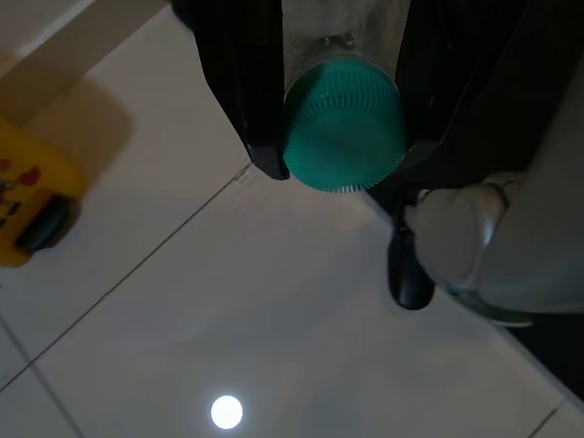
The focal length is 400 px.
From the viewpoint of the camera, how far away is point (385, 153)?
0.272 ft

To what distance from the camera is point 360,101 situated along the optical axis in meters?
0.077

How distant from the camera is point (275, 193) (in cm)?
60.7

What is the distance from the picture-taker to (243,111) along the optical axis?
0.074m

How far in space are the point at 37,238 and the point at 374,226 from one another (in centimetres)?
48.8

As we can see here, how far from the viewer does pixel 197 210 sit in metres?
0.607

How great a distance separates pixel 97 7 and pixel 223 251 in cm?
41.2

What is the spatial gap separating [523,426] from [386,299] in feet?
0.778

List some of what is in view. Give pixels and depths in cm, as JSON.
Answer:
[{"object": "green ribbed cap", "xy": [342, 129], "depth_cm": 7.9}, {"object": "yellow toy", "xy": [24, 194], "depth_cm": 52.7}]

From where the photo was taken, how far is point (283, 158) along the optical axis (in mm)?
86

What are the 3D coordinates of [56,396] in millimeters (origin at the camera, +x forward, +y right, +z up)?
(544, -328, -247)

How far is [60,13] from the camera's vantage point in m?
0.567

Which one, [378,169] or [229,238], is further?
[229,238]

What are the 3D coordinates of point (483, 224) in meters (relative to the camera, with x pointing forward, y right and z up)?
(0.256, 0.126, -0.004)

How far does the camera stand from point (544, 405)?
0.503 metres

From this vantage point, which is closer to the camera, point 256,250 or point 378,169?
point 378,169

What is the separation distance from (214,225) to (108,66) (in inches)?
13.44

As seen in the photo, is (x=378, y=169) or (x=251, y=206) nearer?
(x=378, y=169)
